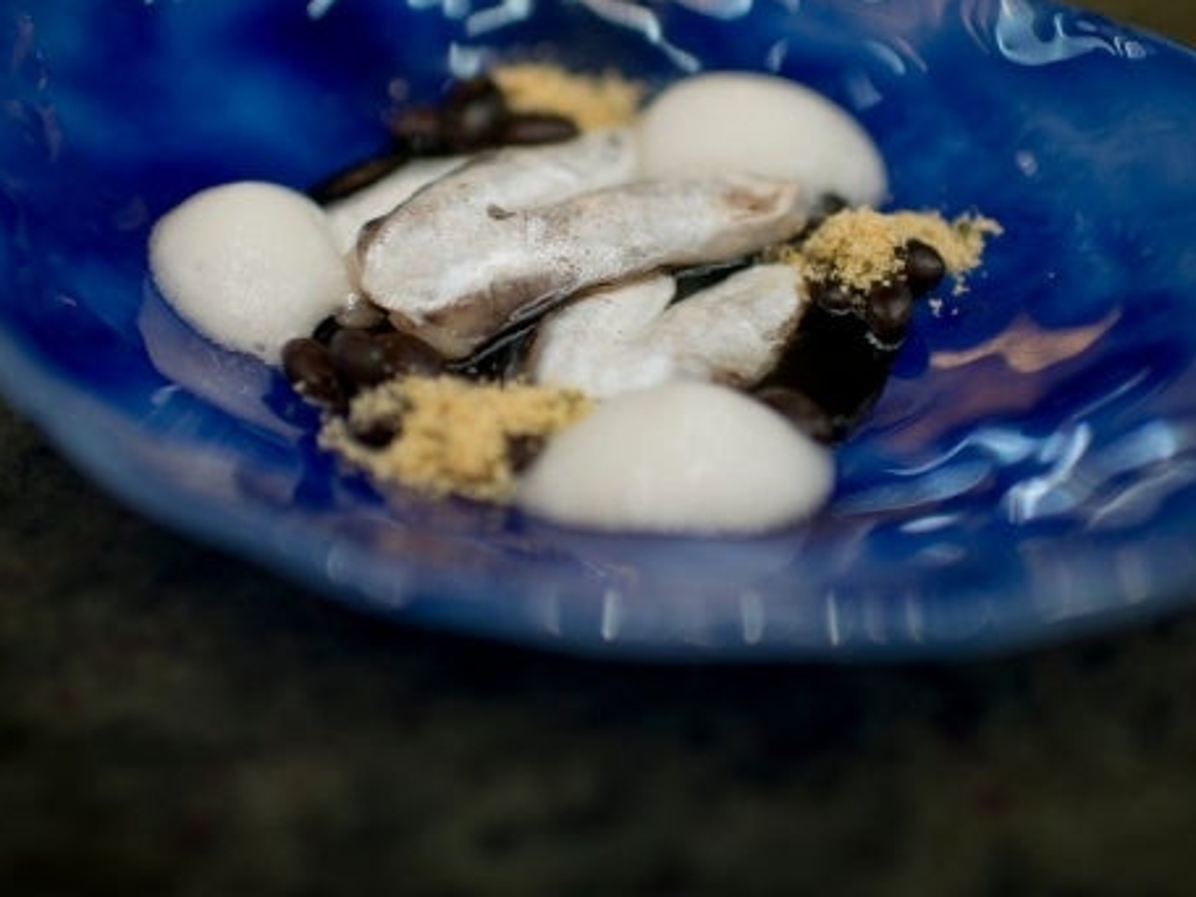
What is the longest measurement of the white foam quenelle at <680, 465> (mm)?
41 millimeters.

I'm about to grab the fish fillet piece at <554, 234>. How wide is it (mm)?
23 millimeters.

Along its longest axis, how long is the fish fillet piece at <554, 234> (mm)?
69 millimeters.

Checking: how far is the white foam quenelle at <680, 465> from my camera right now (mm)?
345 millimeters.

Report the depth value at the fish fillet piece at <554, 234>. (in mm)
401 millimeters.

